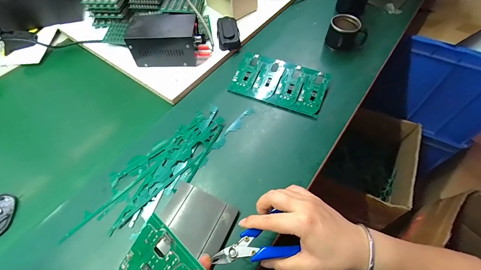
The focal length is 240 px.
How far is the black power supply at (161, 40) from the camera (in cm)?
52.5
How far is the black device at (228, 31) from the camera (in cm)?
58.5
